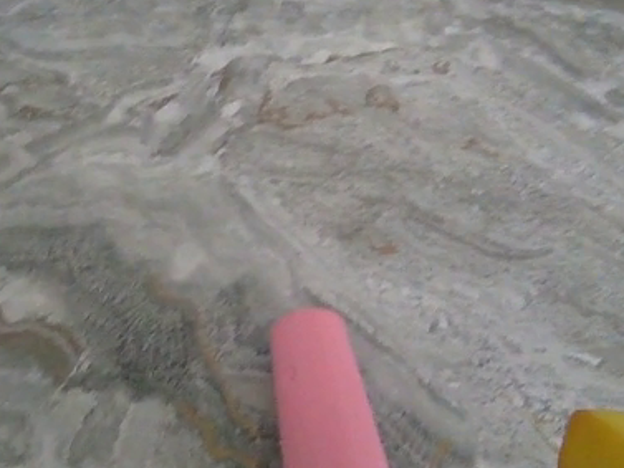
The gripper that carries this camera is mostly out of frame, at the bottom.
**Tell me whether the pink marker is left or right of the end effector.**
right

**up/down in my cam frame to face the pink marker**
down

